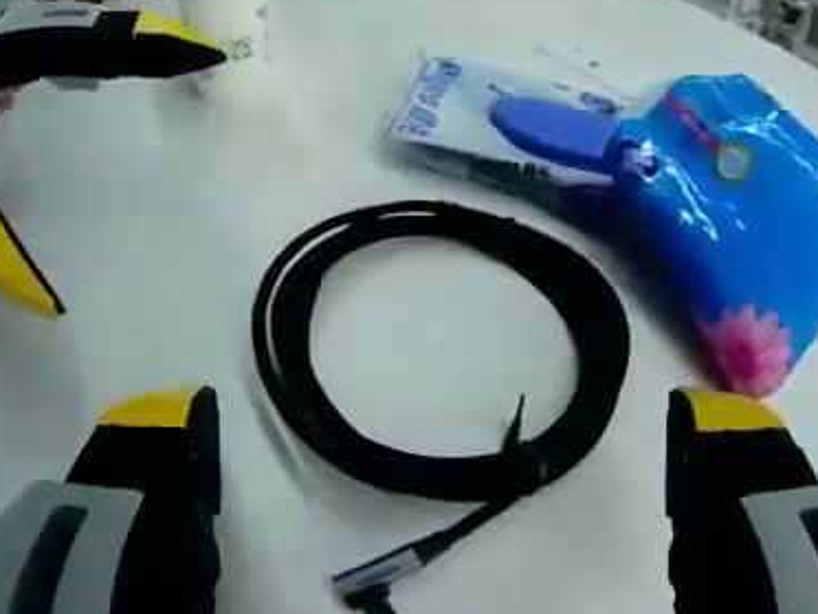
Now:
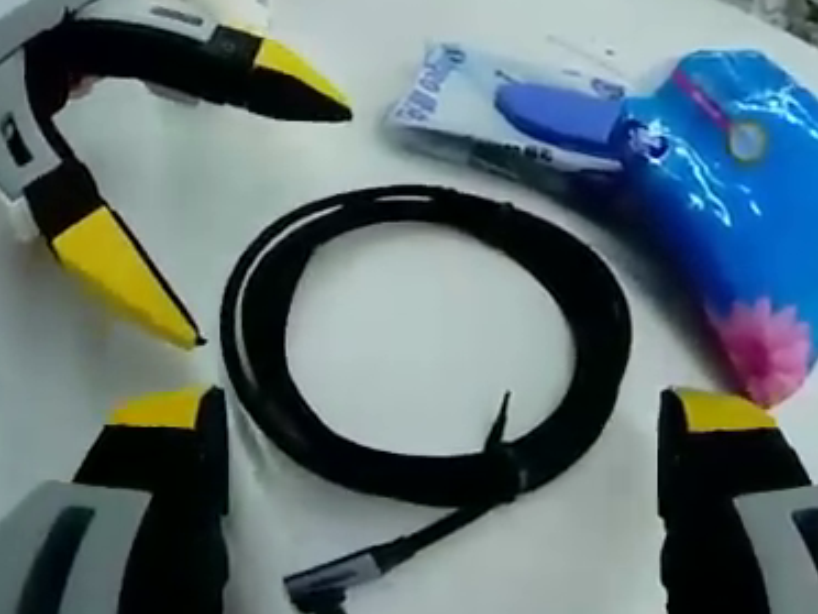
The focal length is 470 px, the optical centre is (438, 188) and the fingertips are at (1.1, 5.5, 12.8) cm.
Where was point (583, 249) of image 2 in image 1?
[585, 264]
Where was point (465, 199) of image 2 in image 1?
[469, 214]
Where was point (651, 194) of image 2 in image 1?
[644, 210]
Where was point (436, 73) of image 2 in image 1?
[434, 88]
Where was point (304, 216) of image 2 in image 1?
[320, 234]
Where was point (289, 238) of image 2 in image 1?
[308, 255]
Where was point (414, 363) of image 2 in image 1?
[430, 370]
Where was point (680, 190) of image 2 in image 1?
[671, 206]
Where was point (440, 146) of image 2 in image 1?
[441, 160]
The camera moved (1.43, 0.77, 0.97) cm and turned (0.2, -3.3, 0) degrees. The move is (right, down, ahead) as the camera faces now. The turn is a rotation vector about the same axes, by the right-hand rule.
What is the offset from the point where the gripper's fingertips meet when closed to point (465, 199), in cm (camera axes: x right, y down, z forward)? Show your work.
Match in image 1: (469, 214)
Lens distortion: small
Without the rotation = (469, 214) rotated by (-0.2, 3.3, 0) degrees = (496, 216)
Shift in x = 496 − 465 = 31 px
Pixels from centre = 496 − 438 = 58 px
Depth = (focal length × move right − pixels from centre × move ahead) / shift = (470 × 1.43 − 58 × 0.97) / 31 = (672.1 − 56.26) / 31 = 615.84 / 31 = 19.9 cm
Right of the camera = (x − centre x) × depth / focal length = (465 − 438) × 19.9 / 470 = 1.1 cm
Down from the camera = (y − centre y) × depth / focal length = (199 − 188) × 19.9 / 470 = 0.5 cm
From the fingertips = (right, down, depth) − fingertips = (1.1, 0.5, 19.9) − (1.1, 5.5, 12.8) = (0.0, -5.0, 7.1) cm
Between the fingers? no
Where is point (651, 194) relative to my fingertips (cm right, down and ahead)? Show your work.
Match in image 1: (644, 210)
Lens distortion: small
Without the rotation = (644, 210) rotated by (-0.2, 3.3, 0) degrees = (677, 212)
Shift in x = 677 − 651 = 26 px
Pixels from centre = 677 − 438 = 239 px
Depth = (focal length × move right − pixels from centre × move ahead) / shift = (470 × 1.43 − 239 × 0.97) / 26 = (672.1 − 231.83) / 26 = 440.27 / 26 = 16.9 cm
Right of the camera ≈ 8.3 cm
Down from the camera ≈ 0.2 cm
From the fingertips = (right, down, depth) − fingertips = (8.3, 0.2, 16.9) − (1.1, 5.5, 12.8) = (7.2, -5.3, 4.1) cm
Between the fingers? no
